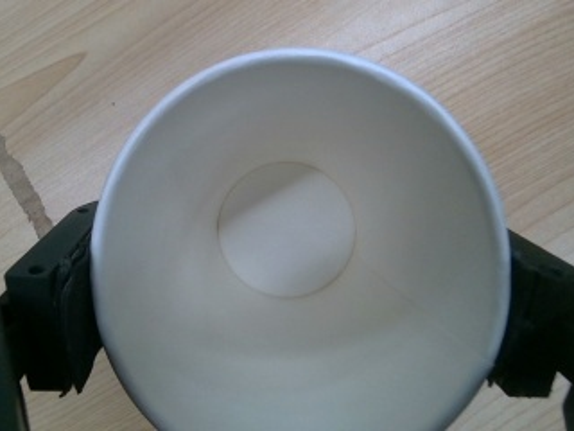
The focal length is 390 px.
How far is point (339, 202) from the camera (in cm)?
12.4
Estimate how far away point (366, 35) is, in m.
0.16
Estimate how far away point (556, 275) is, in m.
0.07
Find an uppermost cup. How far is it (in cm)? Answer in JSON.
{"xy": [302, 250], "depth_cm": 12.9}
